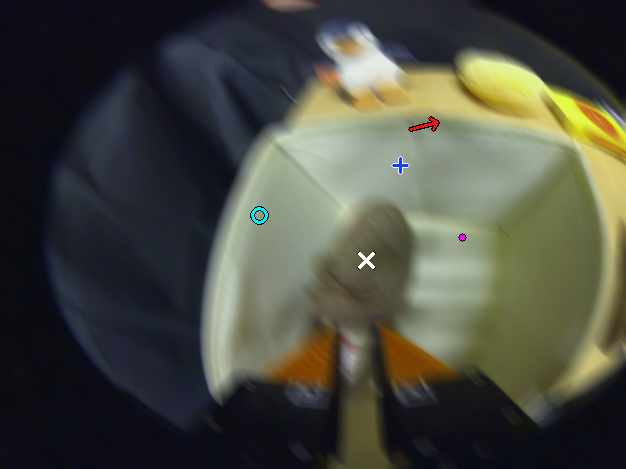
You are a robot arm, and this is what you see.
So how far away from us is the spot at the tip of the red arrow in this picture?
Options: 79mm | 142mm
79mm
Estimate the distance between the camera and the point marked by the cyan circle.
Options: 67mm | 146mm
146mm
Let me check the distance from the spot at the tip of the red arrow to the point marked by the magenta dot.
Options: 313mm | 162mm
162mm
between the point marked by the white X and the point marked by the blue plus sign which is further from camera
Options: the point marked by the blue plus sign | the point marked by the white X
the point marked by the white X
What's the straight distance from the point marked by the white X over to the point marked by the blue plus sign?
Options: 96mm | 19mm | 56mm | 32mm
96mm
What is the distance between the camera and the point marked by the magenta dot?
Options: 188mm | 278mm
188mm
